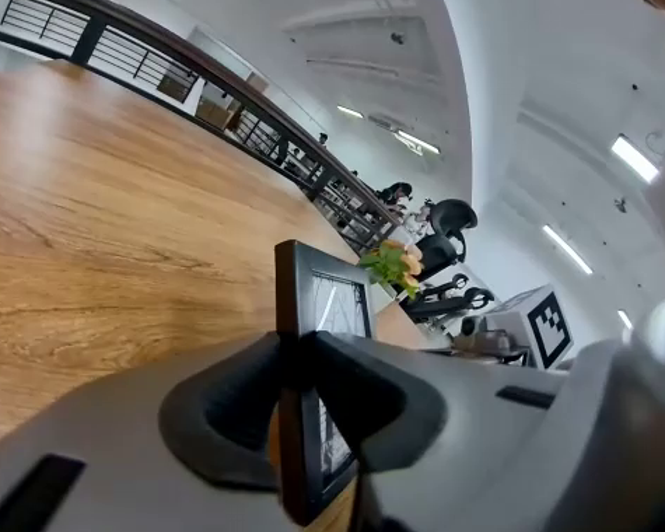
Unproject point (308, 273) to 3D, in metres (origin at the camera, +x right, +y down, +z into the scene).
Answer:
(-0.013, 0.004, 0.116)

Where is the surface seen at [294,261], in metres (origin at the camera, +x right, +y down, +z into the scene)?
(-0.020, -0.002, 0.111)

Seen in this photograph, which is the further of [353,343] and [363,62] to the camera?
[363,62]

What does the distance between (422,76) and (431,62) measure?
1.508ft

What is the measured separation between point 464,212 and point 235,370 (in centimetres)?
92.0

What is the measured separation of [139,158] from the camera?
19.3cm

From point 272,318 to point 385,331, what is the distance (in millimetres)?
272

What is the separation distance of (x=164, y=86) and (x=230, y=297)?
5.957 m

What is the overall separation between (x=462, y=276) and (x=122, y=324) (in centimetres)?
267.7

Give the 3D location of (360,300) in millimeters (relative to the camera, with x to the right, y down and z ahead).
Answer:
(20, 25, 155)

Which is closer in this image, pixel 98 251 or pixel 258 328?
pixel 98 251

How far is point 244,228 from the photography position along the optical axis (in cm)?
29.4

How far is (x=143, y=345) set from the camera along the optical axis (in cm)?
9.8

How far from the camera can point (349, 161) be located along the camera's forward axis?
5250 mm

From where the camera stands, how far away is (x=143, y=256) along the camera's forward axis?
0.132m

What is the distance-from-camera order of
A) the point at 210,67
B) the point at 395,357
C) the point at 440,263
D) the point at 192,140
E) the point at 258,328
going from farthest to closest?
1. the point at 440,263
2. the point at 210,67
3. the point at 192,140
4. the point at 258,328
5. the point at 395,357

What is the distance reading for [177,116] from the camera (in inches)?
16.76

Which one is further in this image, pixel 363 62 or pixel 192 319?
pixel 363 62

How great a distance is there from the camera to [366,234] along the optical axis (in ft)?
8.093

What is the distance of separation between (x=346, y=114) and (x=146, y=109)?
607.8 centimetres

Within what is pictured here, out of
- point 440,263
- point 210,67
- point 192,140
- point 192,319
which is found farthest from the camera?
point 440,263

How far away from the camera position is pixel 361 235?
2477 mm

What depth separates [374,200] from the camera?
1.650 meters
